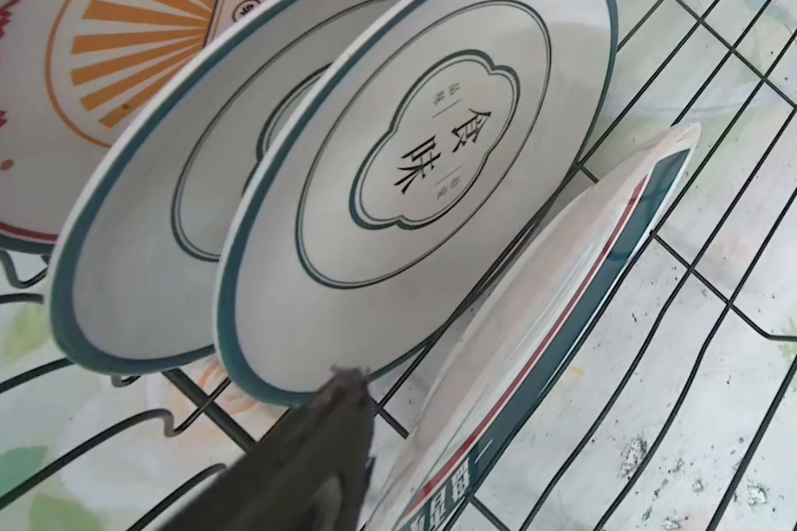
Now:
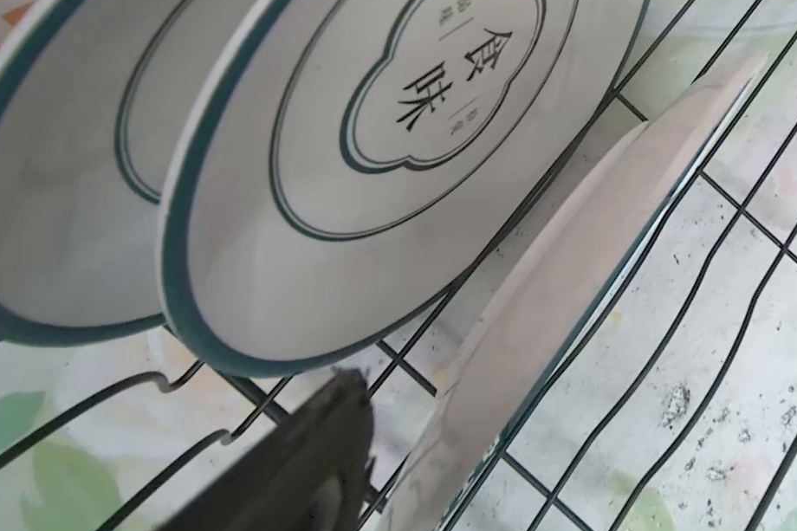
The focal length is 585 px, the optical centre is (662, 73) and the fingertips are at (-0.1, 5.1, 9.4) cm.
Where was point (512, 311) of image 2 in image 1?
[476, 338]
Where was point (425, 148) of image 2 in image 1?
[415, 209]
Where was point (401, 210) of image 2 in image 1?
[392, 264]
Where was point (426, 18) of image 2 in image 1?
[424, 100]
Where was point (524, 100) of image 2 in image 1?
[499, 170]
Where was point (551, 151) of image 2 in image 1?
[521, 217]
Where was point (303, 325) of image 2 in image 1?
[308, 362]
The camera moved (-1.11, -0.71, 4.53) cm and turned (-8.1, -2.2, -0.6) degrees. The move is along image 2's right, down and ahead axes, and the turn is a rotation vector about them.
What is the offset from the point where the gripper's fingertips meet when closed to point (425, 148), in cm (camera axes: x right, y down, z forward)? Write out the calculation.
Match in image 1: (415, 209)
Lens distortion: small, but non-square pixels can throw off triangulation
Depth ~ 19.1 cm
Right of the camera ~ -7.7 cm
Down from the camera ~ 2.3 cm
From the fingertips = (right, down, depth) - fingertips = (-7.7, 2.3, 19.1) - (-0.1, 5.1, 9.4) = (-7.6, -2.8, 9.7) cm
Between the fingers? no
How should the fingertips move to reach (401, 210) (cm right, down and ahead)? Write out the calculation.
Match in image 1: (392, 264)
Lens distortion: small, but non-square pixels can throw off triangulation
Depth ~ 19.7 cm
Right of the camera ~ -8.8 cm
Down from the camera ~ 4.3 cm
From the fingertips = (right, down, depth) - fingertips = (-8.8, 4.3, 19.7) - (-0.1, 5.1, 9.4) = (-8.7, -0.8, 10.3) cm
Between the fingers? no
